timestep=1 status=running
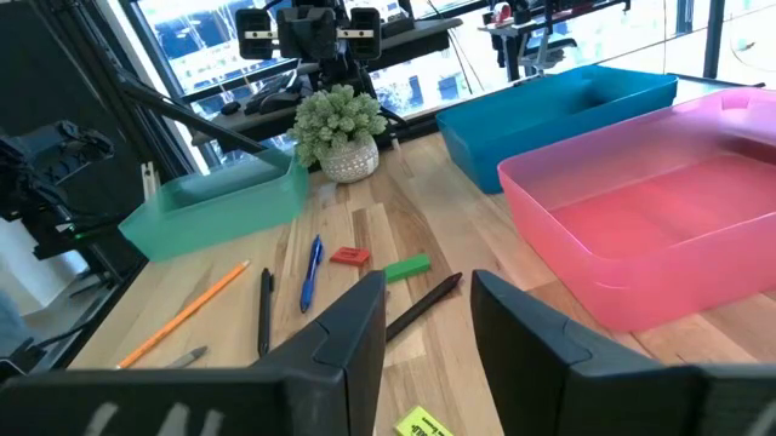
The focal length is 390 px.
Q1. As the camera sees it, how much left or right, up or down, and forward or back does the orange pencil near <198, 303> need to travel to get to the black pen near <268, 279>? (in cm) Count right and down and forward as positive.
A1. +7.8, -2.7, +0.0

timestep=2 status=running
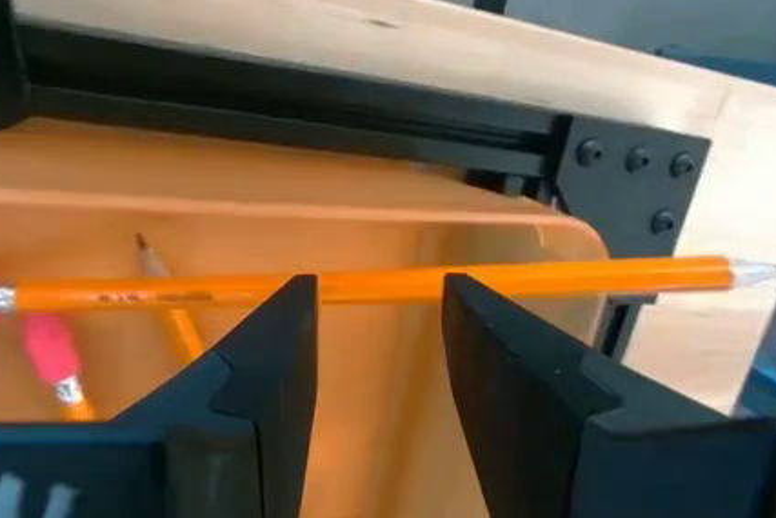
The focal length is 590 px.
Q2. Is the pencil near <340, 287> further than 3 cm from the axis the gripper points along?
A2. No

